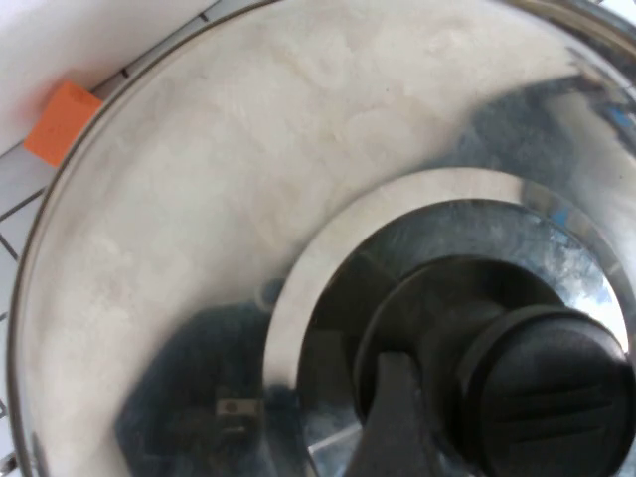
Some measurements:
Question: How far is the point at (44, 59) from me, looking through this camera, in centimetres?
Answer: 22.7

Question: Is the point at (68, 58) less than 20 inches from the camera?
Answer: yes

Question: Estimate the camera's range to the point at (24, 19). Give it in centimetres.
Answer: 20.3

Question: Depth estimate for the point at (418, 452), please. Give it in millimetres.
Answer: 78

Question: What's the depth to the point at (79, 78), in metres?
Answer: 0.253

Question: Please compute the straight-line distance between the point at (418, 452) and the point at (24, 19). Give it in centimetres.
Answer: 19.6

